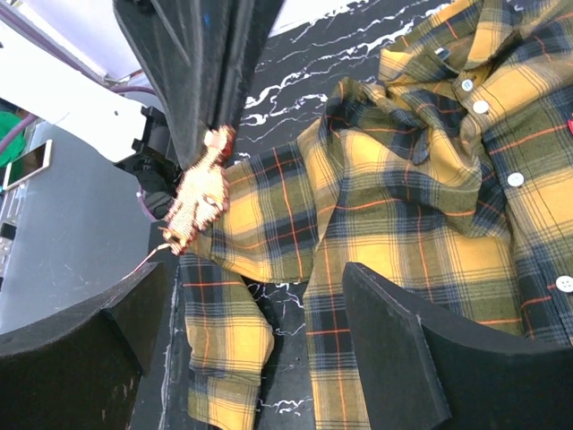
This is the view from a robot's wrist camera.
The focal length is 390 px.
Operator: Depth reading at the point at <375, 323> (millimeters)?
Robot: approx. 110 millimetres
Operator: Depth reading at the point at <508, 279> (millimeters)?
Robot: approx. 368 millimetres
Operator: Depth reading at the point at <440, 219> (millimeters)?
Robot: approx. 391 millimetres
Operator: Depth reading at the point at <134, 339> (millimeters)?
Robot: approx. 108 millimetres
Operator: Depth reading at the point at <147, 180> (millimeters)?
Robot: approx. 489 millimetres
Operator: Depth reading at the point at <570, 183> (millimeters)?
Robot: approx. 336 millimetres
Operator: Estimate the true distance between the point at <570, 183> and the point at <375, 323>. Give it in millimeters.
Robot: approx. 314 millimetres
